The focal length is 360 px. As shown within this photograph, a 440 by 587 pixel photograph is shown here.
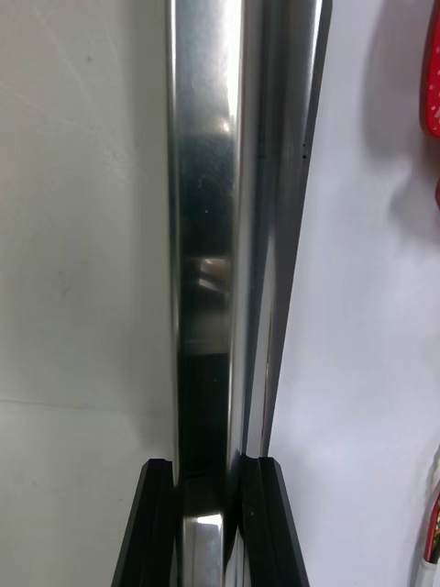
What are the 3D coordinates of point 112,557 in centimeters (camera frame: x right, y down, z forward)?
(-3.5, 9.3, 12.6)

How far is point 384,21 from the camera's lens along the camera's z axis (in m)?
0.07

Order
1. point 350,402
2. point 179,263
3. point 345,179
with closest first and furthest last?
point 179,263 < point 345,179 < point 350,402

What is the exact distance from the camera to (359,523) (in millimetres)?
122

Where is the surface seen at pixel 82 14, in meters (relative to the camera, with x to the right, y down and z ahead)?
(-0.026, -0.057, 0.073)

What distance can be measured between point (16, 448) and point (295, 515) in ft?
0.30

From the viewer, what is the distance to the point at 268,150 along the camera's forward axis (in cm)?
8.2

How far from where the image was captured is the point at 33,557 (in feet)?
0.41

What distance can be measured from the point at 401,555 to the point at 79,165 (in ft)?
0.54

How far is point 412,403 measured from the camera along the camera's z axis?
0.348 feet

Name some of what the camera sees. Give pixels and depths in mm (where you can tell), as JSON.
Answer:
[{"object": "metal tray", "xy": [206, 229], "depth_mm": 61}, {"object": "circuit board", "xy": [433, 83]}]

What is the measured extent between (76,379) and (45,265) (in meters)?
0.03

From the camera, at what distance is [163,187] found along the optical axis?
8.5cm

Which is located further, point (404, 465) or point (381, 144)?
point (404, 465)

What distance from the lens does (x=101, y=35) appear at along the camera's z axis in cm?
7.5

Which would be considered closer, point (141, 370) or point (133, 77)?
point (133, 77)

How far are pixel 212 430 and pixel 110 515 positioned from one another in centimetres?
7.5

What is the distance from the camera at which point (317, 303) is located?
9.5 centimetres
